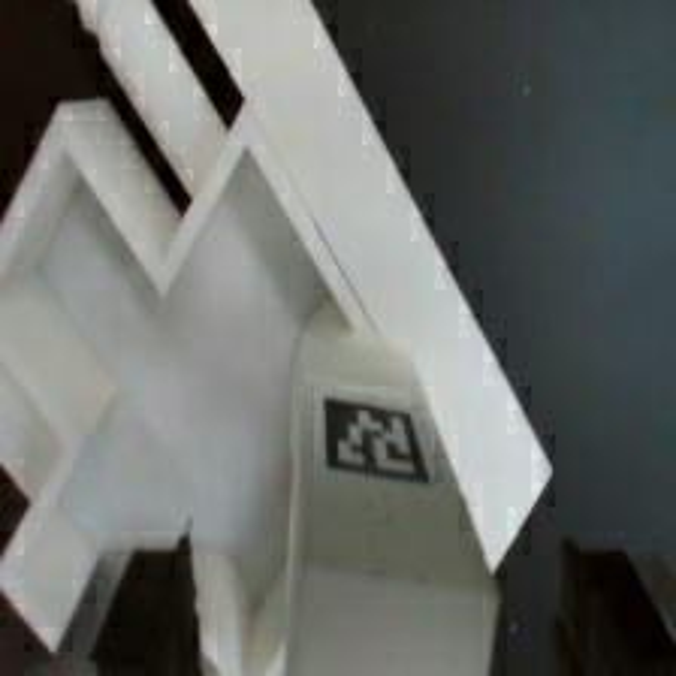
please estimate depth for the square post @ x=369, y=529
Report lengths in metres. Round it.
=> Approximately 0.08 metres.
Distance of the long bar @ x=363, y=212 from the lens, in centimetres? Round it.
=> 12 centimetres, roughly.
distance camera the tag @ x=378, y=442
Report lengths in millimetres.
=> Around 96 millimetres.
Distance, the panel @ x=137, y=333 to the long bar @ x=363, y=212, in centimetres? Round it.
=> Roughly 7 centimetres in a straight line.
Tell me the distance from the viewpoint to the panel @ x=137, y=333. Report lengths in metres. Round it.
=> 0.14 metres or so.
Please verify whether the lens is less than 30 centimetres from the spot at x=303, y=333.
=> yes
